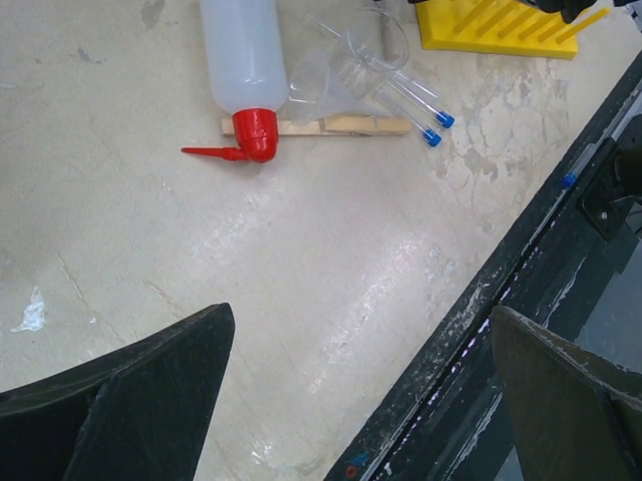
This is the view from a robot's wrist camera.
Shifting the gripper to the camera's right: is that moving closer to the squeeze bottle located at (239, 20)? no
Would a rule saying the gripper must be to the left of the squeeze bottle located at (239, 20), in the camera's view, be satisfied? no
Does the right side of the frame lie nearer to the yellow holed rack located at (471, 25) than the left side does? yes
